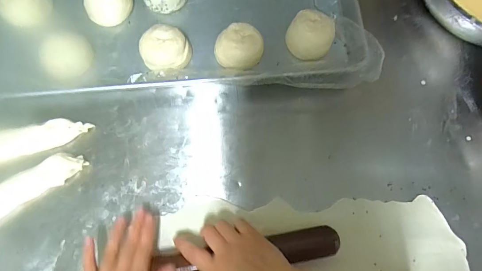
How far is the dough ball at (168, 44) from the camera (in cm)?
50.4
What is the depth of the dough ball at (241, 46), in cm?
50.9
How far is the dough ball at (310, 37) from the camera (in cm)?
51.6
